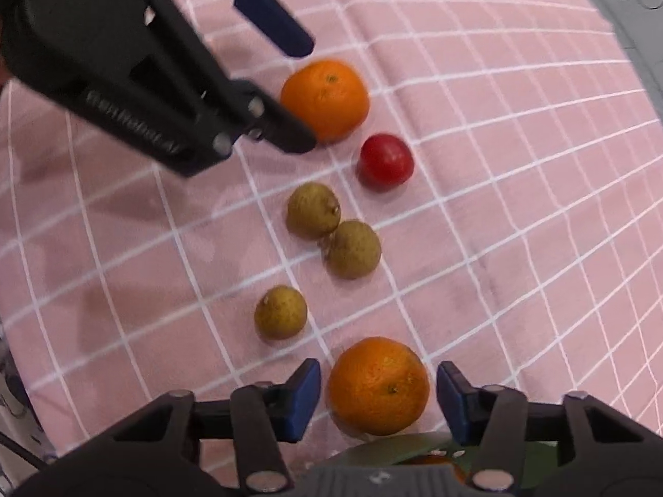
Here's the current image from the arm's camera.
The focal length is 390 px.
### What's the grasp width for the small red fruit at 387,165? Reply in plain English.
Looks like 2.9 cm.

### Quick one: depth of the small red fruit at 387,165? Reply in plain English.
The small red fruit at 387,165 sits about 19.5 cm away.

